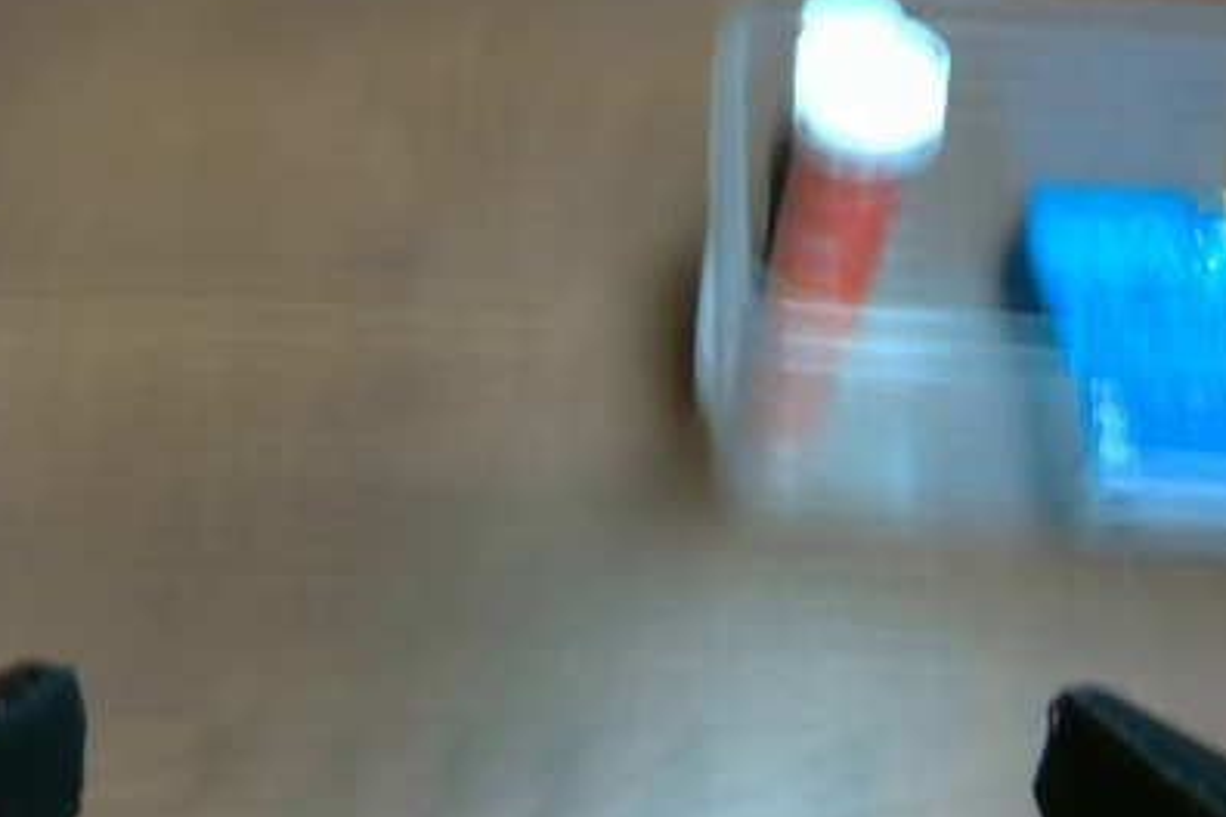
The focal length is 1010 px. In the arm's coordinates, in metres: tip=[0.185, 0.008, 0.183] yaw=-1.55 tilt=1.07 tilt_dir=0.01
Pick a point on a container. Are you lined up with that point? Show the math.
Container: at (1116, 91)
Where the gripper would land if lowered straight down: below the image
Gap right in the image ≈ 0.183 m
Gap up in the image ≈ 0.234 m
Image right, in the arm's axes = (cos(yaw), sin(yaw)) = (cos(-1.55), sin(-1.55)) = (0.021, -1.000)
Image up, in the arm's axes = (-sin(yaw), cos(yaw)) = (1.000, 0.021)
Move = gap right × image right + gap up × image up = 0.183 × (0.021, -1.000) + 0.234 × (1.000, 0.021) = (0.238, -0.178) m
New position = tip + move = (0.185, 0.008) + (0.238, -0.178) = (0.423, -0.170) m
Length of the move = √(0.238² + (-0.178)²) = 0.297 m
Lined up (within 0.02 m)? 0.297 ≥ 0.02, so no
